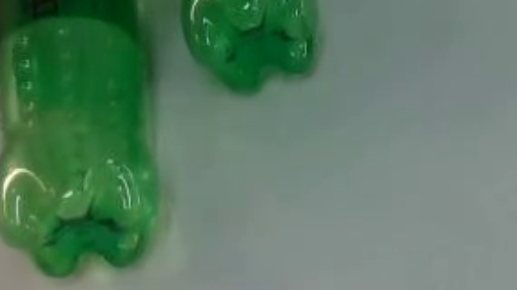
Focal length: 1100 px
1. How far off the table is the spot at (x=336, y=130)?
Measured up from the table, the spot at (x=336, y=130) is at 0 millimetres.
